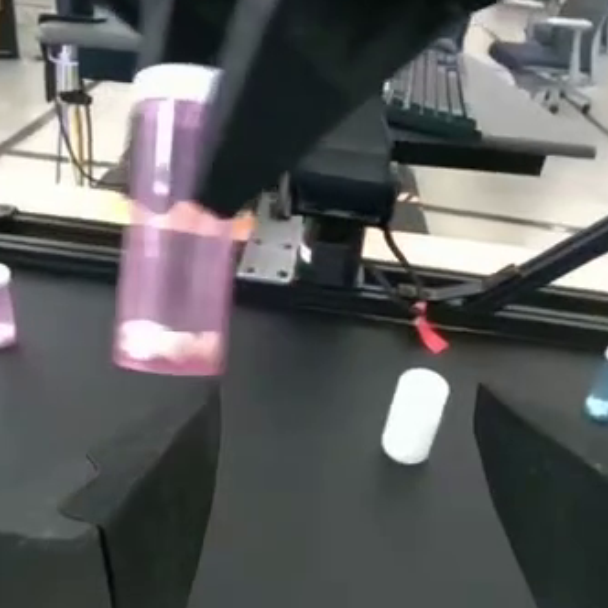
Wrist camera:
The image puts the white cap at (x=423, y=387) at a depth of 377 millimeters.
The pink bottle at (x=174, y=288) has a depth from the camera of 123 millimeters.
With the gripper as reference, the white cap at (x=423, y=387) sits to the right.
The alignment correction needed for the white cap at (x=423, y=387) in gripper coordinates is 70 millimeters right and 125 millimeters down.
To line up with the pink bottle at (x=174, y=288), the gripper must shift left.
